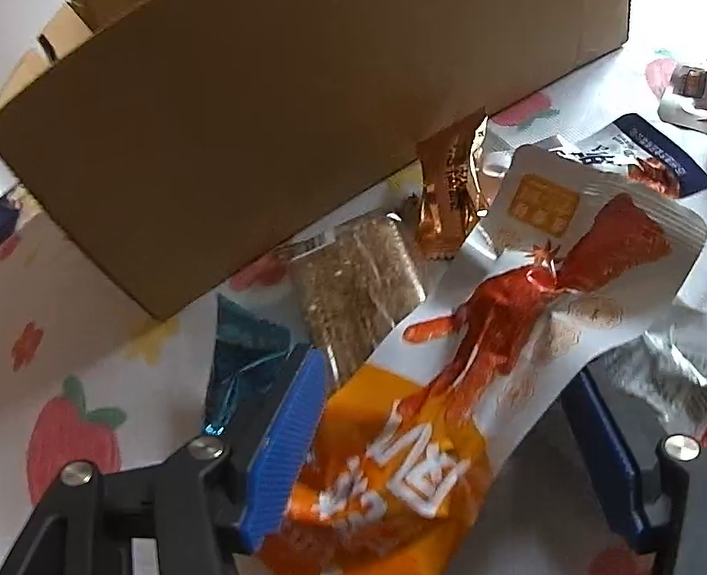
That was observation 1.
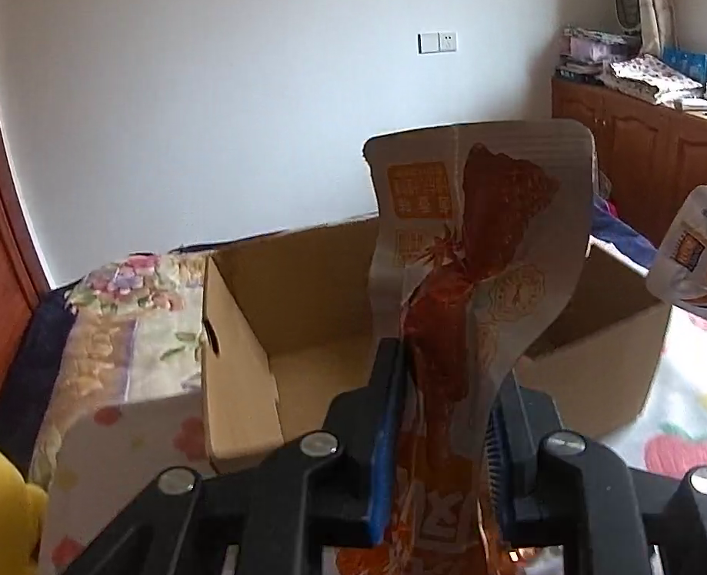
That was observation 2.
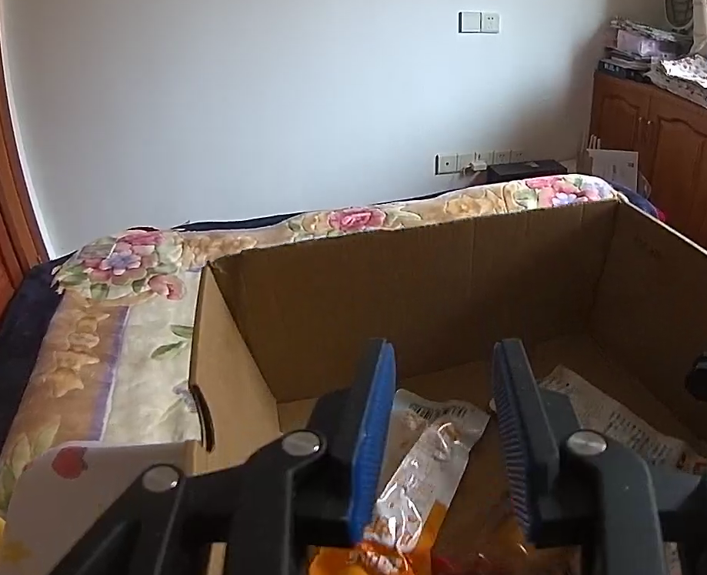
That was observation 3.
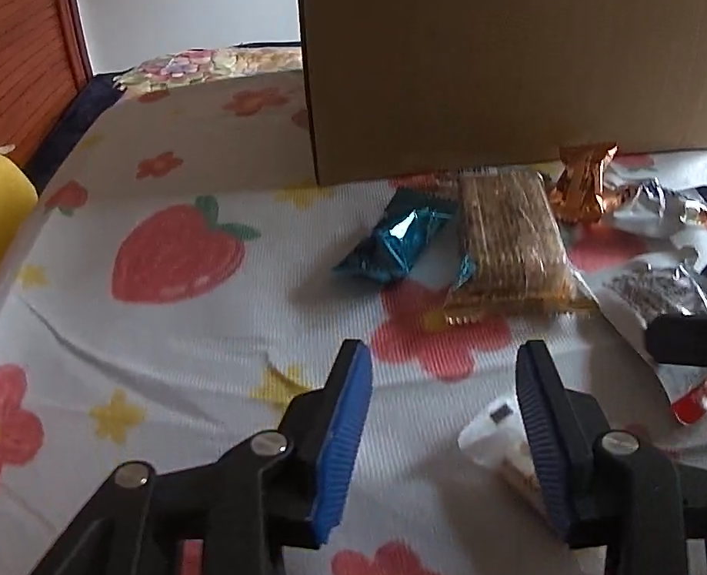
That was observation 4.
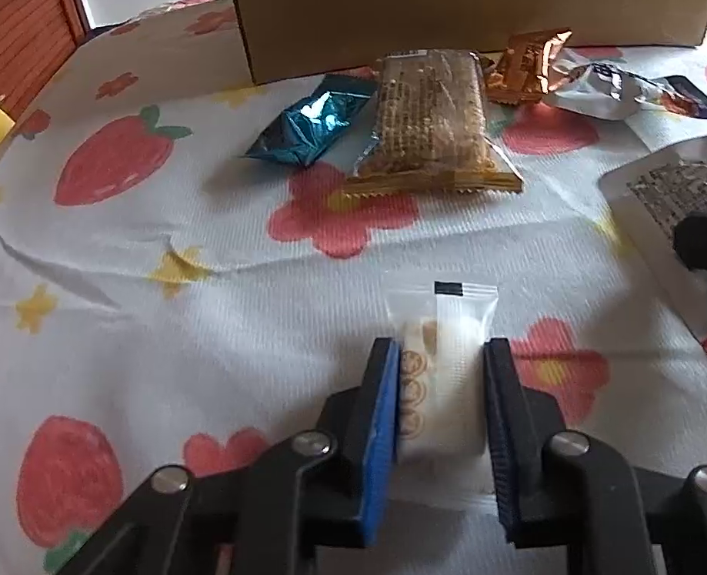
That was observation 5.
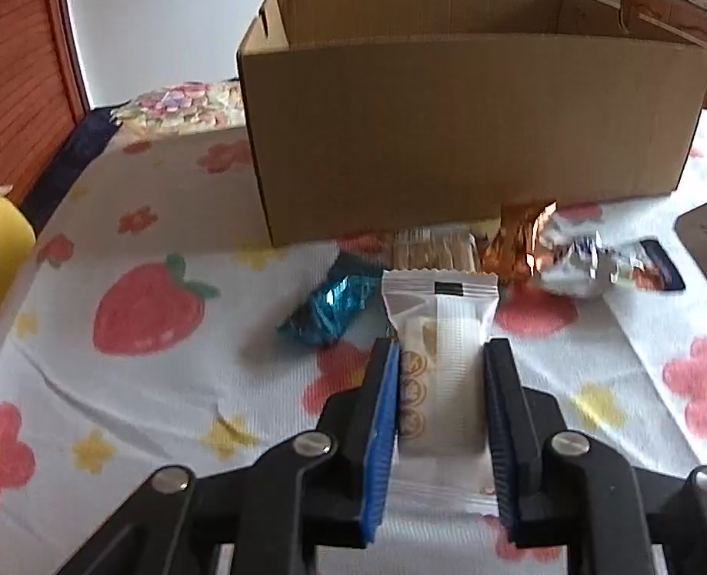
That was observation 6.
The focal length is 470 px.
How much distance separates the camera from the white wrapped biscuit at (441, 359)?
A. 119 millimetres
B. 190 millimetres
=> A
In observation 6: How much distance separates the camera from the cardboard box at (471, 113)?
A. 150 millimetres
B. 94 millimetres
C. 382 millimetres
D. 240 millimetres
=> D
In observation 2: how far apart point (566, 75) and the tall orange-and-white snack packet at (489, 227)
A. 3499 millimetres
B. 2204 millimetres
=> B
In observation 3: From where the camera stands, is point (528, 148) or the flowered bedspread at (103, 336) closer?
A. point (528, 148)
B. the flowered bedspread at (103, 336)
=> B
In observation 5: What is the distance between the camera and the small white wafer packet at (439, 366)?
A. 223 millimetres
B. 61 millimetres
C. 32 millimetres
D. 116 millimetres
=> D
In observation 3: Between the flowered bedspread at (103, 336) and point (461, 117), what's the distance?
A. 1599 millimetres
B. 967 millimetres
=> A
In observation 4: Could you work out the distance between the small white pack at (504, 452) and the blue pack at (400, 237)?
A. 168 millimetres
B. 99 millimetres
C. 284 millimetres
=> B
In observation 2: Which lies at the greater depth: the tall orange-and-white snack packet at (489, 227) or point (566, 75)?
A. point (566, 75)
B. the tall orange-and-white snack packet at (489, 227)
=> A
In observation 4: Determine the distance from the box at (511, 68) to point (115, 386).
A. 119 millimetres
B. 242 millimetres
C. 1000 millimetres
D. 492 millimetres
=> B
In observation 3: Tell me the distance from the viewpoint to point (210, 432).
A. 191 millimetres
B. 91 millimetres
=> A
